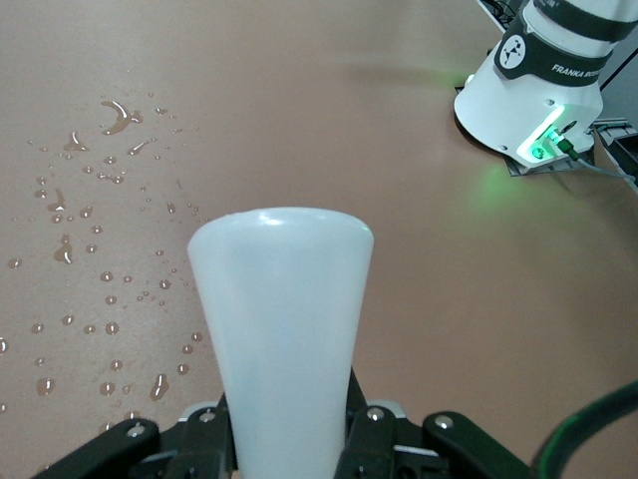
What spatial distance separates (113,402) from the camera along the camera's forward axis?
293 millimetres

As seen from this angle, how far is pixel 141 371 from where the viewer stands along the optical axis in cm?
30.8

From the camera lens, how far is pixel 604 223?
51.6 cm

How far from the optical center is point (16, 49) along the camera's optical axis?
46.4cm

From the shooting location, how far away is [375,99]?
1.820ft

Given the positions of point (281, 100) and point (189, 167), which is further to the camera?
point (281, 100)

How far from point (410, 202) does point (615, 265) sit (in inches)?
10.75

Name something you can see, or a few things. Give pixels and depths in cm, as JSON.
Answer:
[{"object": "sauce", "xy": [280, 329], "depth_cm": 13.0}]

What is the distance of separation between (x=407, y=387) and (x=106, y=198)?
34.3 centimetres

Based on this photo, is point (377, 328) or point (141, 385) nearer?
point (141, 385)

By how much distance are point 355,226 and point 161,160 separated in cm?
35.0

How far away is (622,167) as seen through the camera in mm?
588

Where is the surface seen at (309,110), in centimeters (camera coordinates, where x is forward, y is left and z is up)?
(51.5, 1.6, 17.5)

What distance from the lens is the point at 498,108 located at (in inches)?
19.61

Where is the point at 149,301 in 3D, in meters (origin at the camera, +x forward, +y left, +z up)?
(0.338, 0.152, -0.054)

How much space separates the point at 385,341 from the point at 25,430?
0.290 metres

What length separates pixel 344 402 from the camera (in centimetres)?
13.9

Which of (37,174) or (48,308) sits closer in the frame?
(48,308)
